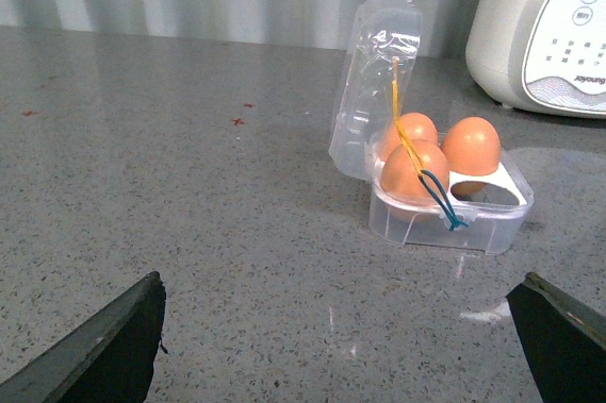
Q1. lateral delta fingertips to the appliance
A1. Approximately 9.7 in right.

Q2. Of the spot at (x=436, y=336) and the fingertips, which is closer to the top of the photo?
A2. The fingertips are nearer the top of the photo than the spot at (x=436, y=336).

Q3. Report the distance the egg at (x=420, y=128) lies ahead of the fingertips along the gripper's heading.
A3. Looks like 7.7 in.

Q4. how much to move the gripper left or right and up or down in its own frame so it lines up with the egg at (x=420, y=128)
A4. The gripper should go 2.9 in right and 1.3 in down.

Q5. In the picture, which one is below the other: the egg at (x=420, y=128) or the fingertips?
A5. In the picture, the fingertips are below the egg at (x=420, y=128).

